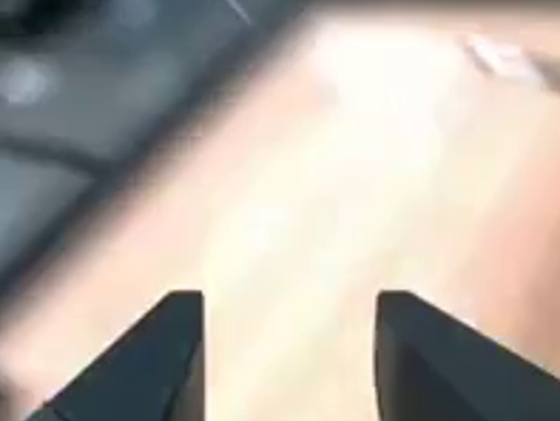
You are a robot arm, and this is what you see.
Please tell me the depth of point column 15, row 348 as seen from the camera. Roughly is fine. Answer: around 0.45 metres
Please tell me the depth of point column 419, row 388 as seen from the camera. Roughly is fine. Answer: around 0.09 metres
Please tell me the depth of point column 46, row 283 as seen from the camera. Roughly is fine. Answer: around 0.49 metres
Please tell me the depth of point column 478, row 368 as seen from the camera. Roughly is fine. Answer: around 0.08 metres
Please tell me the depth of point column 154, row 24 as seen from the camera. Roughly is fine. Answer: around 2.87 metres
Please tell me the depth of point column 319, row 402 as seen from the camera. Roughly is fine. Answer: around 0.39 metres
